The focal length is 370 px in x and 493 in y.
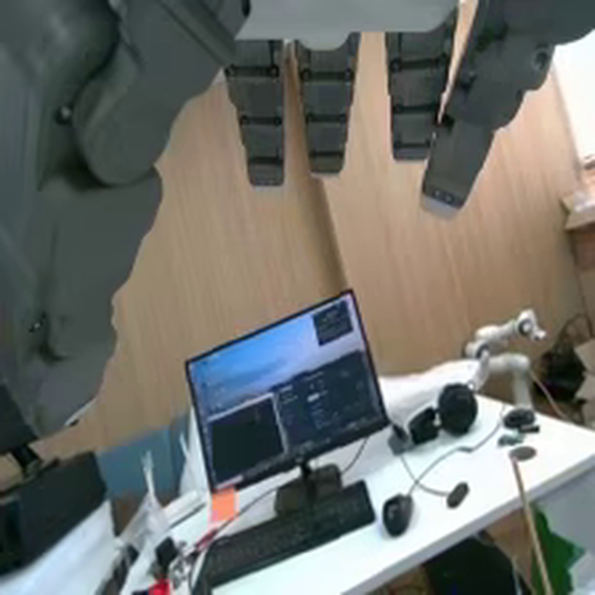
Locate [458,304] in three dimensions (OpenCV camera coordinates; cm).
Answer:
(119.4, 4.3, 276.4)

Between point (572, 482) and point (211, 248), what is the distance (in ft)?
8.133

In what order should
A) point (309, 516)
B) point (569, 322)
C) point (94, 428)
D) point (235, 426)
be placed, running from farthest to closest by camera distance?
point (569, 322), point (94, 428), point (235, 426), point (309, 516)

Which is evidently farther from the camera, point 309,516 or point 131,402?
point 131,402

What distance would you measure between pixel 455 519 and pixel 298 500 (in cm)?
43.7

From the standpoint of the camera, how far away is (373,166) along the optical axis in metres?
2.734

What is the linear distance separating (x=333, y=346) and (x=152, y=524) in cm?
65.4

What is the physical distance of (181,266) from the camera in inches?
109.40

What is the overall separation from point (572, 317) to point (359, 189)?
1.930m

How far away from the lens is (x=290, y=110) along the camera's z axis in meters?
2.946

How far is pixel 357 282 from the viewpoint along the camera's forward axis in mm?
2676

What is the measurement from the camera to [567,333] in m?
2.912

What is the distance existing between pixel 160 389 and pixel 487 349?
237.1cm

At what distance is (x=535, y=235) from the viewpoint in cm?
296.2

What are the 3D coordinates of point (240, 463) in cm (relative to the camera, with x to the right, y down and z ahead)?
(-17.7, 36.6, 105.6)

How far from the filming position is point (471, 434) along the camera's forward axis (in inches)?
40.38

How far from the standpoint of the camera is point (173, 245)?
2783mm

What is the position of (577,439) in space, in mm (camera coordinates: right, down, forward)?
(629, 245, 821)

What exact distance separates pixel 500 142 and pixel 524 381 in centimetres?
148.9

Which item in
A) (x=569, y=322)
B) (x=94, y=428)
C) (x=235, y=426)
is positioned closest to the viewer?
(x=235, y=426)

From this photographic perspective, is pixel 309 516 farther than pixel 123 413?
No

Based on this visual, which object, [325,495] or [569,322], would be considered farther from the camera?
[569,322]

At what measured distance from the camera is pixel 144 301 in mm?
2726
